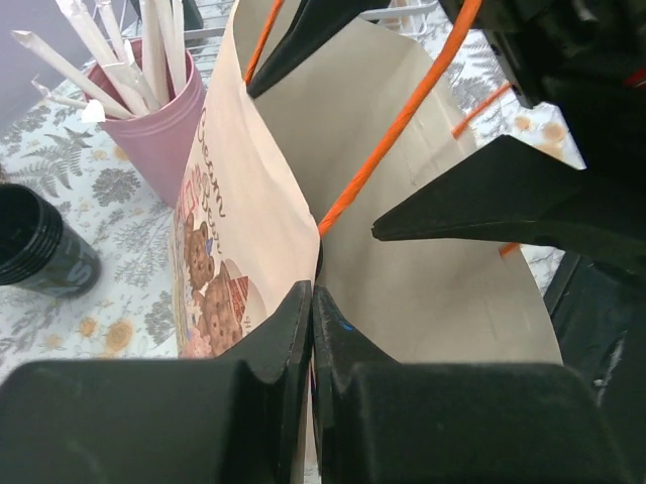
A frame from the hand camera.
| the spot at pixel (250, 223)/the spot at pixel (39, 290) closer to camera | the spot at pixel (250, 223) |
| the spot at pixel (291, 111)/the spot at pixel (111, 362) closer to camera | the spot at pixel (111, 362) |
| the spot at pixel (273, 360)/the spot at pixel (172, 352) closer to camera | the spot at pixel (273, 360) |
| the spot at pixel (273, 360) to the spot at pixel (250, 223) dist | 4.5 inches |
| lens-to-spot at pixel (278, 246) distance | 6.5 inches |
